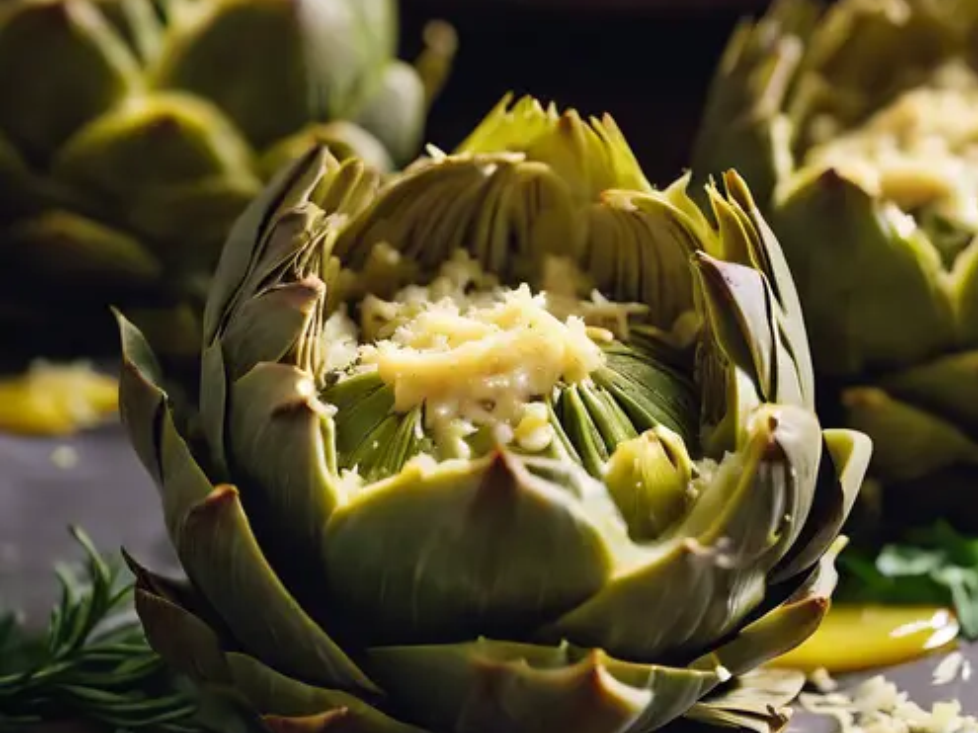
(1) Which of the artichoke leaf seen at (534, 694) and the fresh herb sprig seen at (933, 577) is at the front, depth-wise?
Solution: the artichoke leaf
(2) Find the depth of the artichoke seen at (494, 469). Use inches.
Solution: ~18.0 inches
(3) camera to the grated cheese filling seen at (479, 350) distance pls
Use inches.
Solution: ~19.1 inches
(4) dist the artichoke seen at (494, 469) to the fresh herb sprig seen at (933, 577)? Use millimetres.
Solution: ~118 millimetres
